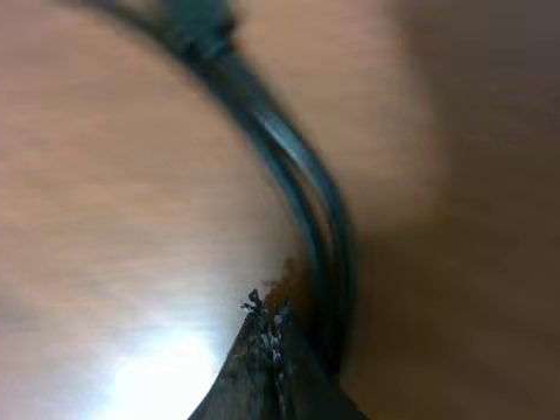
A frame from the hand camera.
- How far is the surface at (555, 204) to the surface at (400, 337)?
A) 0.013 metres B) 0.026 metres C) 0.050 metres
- C
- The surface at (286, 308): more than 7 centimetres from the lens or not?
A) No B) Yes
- B
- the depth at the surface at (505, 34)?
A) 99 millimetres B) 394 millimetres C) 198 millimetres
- A
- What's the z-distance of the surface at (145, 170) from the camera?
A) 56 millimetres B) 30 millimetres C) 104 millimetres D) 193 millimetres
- C
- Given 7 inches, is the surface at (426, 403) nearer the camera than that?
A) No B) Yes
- B
